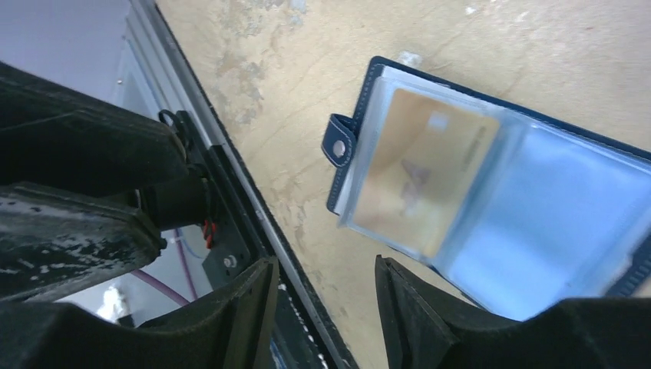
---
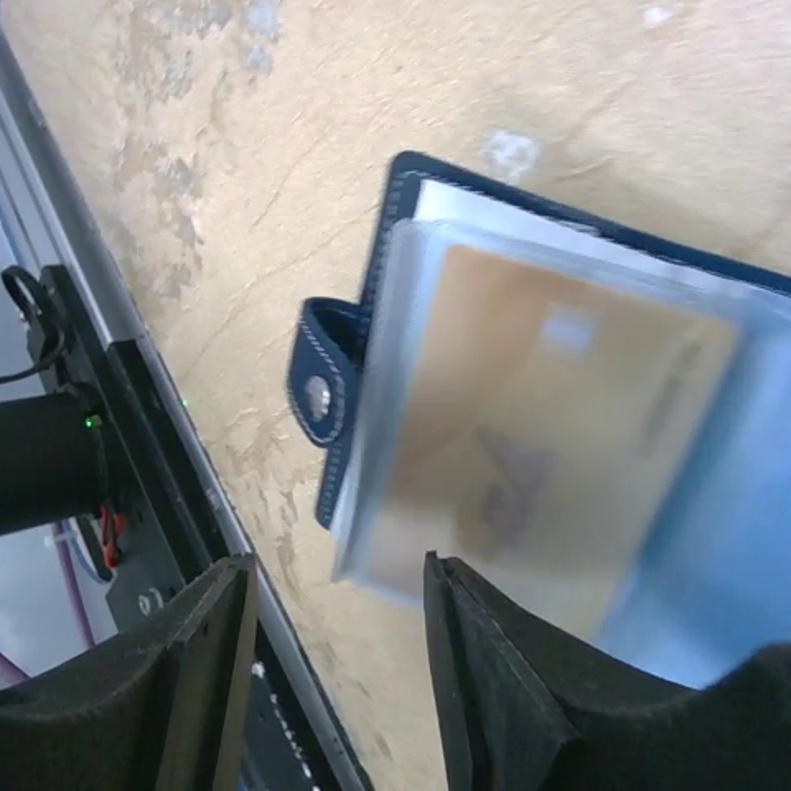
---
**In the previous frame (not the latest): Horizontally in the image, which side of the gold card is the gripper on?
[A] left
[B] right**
A

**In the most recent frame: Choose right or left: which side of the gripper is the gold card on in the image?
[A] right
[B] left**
A

